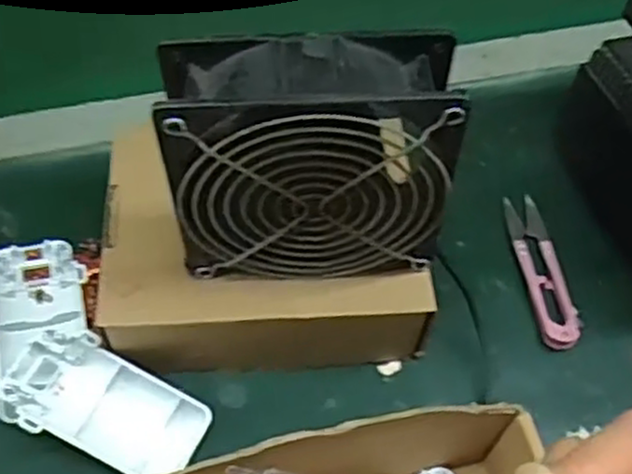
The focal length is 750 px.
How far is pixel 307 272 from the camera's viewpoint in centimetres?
36.7

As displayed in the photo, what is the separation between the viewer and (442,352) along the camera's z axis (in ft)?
1.340

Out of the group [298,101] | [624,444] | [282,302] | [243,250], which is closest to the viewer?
[624,444]

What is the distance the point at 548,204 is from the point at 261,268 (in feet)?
0.666

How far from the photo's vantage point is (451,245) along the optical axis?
17.70 inches

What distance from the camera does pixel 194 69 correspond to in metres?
0.299

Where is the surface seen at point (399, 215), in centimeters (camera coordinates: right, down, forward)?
(3.7, -1.0, 33.1)

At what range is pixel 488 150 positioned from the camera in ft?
1.630

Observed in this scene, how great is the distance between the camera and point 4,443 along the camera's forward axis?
1.221ft

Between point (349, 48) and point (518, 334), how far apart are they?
0.663 ft

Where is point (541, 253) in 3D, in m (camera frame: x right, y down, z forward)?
(0.134, 0.010, 0.445)

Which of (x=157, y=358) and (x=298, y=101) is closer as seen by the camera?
(x=298, y=101)

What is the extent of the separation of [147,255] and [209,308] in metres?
0.041

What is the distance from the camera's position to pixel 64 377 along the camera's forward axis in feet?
1.209

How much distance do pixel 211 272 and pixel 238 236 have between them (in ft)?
0.121

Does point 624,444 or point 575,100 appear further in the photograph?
point 575,100

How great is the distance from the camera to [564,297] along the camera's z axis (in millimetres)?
426

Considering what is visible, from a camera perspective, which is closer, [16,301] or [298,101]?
[298,101]

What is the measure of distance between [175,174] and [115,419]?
0.439ft

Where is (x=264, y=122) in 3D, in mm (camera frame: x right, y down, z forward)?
(-19, -43, 282)

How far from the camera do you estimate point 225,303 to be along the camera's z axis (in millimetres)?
377

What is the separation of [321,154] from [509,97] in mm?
269

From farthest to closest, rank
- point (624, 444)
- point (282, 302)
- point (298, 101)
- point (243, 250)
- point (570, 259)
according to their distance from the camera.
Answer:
point (570, 259) > point (282, 302) > point (243, 250) > point (298, 101) > point (624, 444)
